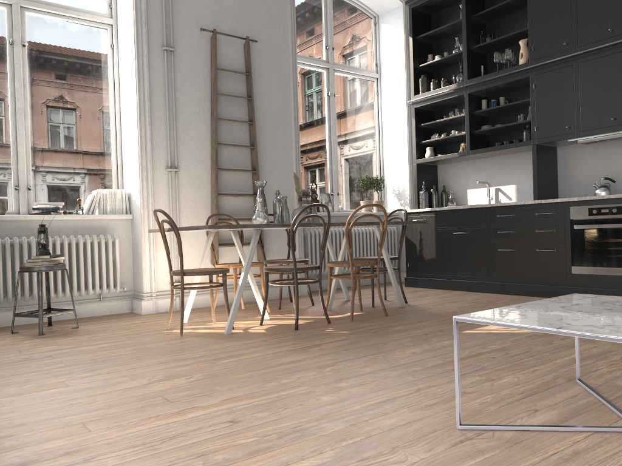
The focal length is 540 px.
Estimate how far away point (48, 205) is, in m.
4.818
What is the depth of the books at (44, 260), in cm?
432.8
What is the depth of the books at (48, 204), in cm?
485.6
